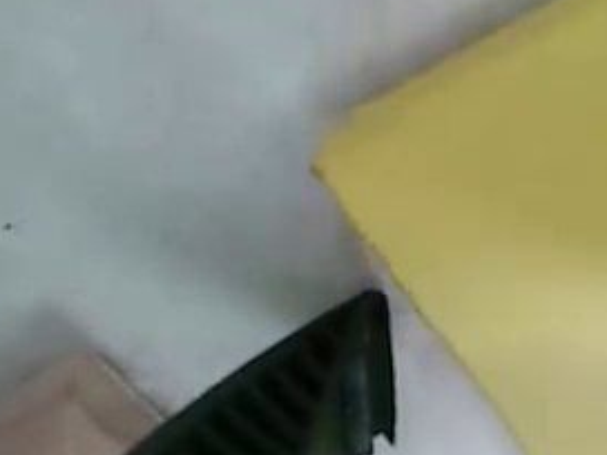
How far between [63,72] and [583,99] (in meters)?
0.057

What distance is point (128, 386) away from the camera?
13.6cm

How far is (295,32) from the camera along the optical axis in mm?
109

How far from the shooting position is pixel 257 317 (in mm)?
128

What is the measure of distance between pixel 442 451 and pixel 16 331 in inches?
2.23

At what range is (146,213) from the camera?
123mm

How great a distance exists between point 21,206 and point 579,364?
0.069 meters

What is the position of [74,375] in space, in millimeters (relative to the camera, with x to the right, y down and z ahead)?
(-29, 19, 135)

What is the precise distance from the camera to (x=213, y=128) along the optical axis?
11.6 cm

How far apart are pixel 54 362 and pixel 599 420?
0.069 metres

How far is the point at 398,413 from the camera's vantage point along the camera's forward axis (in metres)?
0.133

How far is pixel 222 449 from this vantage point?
0.334ft

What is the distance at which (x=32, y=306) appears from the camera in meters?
0.132

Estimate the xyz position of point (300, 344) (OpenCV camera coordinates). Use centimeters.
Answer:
(0.0, 1.3, 11.5)

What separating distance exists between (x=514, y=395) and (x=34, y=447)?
6.4 centimetres

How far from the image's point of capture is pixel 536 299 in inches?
4.53

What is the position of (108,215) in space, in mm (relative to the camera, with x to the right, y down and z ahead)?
(-23, -1, 124)

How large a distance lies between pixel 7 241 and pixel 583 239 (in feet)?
0.225
